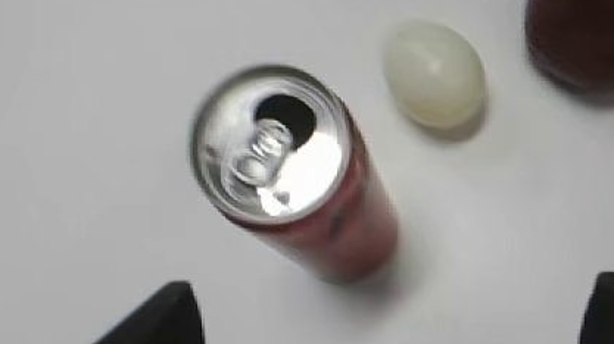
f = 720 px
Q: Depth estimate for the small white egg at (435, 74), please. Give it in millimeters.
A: Around 318 millimeters.
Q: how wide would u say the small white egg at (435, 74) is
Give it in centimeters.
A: Just about 4.5 centimeters.
